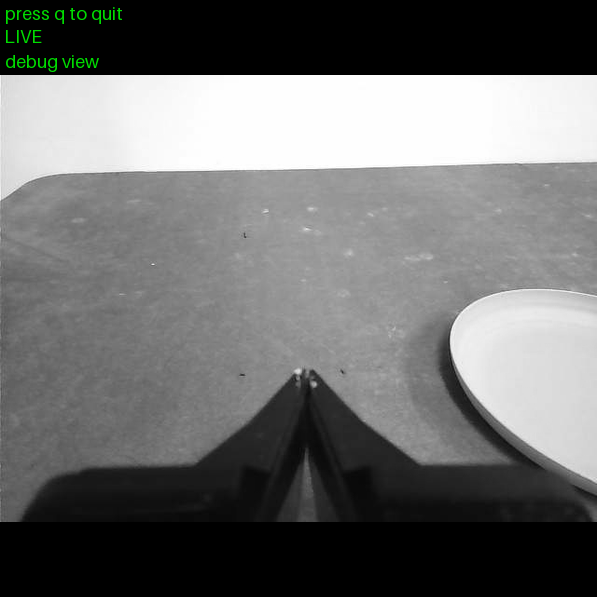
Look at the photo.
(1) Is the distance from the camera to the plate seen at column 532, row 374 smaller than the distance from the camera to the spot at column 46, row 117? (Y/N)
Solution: Y.
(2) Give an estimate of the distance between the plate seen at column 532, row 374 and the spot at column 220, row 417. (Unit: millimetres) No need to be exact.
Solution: 225
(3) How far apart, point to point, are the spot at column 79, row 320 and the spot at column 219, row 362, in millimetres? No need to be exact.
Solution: 137
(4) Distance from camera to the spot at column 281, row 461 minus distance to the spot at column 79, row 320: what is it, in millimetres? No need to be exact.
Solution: -278
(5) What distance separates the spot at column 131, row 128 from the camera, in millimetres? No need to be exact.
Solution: 698
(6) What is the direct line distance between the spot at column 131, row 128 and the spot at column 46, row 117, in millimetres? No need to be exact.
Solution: 129
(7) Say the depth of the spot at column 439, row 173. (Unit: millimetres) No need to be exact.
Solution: 754
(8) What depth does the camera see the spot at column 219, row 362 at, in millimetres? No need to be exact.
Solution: 320
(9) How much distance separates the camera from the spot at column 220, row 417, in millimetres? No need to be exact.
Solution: 275
